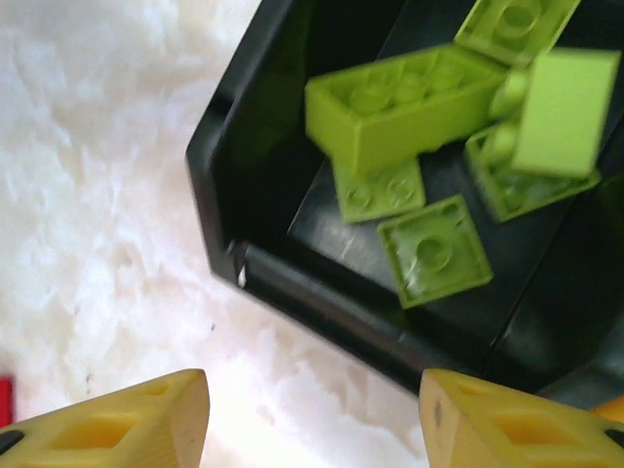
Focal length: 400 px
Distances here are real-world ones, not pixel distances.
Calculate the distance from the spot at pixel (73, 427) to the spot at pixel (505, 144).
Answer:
5.2 inches.
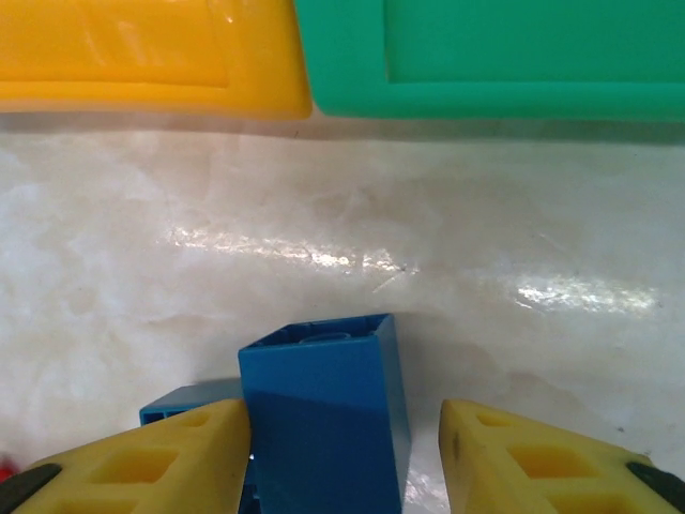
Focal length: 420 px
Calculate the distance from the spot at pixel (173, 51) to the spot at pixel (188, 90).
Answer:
0.3 inches.
